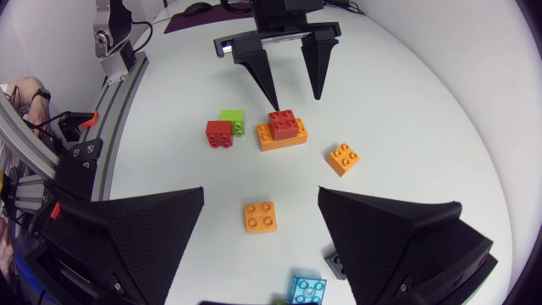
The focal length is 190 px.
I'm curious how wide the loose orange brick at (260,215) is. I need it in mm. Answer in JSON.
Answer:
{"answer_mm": 32}
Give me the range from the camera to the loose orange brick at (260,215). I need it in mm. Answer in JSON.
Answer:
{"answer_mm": 189}
